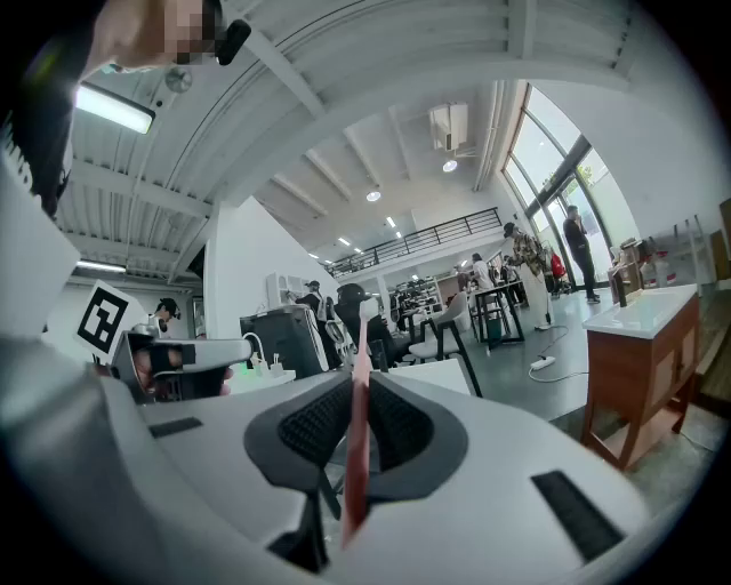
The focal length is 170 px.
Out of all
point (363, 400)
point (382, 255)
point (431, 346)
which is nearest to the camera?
point (363, 400)

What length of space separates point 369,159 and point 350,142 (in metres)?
0.880

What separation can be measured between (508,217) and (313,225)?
726.2 centimetres

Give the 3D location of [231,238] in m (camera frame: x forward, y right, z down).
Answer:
(1.583, -1.465, -0.562)

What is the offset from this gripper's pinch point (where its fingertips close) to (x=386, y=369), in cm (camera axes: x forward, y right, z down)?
(68.4, 11.7, 34.0)

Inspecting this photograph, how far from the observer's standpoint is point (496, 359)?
4.919 ft

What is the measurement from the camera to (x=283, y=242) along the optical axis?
11.651ft

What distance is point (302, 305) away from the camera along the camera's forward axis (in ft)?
5.987

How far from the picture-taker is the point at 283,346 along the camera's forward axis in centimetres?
150.7

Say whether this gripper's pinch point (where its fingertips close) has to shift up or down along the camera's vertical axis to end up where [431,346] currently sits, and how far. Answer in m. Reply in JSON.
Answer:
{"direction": "down", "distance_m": 0.389}

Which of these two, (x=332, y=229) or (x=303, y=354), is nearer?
(x=303, y=354)

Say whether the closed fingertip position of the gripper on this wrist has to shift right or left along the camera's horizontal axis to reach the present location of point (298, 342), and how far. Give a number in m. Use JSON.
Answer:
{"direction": "left", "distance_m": 0.623}

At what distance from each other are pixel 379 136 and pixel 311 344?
217.51 inches

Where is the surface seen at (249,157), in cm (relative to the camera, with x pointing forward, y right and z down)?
(124.5, -111.7, -128.9)

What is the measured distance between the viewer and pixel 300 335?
1.632 meters

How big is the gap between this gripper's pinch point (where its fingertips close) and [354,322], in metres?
1.358

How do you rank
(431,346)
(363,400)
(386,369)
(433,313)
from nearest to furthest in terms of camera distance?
(363,400)
(386,369)
(431,346)
(433,313)

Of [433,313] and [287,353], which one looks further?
[433,313]

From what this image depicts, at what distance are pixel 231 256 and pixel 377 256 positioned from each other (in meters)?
5.398

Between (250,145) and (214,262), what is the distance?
3.912 feet

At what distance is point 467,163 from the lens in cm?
464.0

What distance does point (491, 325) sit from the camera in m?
2.046

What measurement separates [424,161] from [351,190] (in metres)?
2.796

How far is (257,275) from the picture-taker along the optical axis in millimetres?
2595

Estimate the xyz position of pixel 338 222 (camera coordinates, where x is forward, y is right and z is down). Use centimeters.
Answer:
(663.8, -102.5, -270.0)

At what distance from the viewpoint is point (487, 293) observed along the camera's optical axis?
1.884 m

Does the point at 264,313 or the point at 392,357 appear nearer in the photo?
the point at 392,357
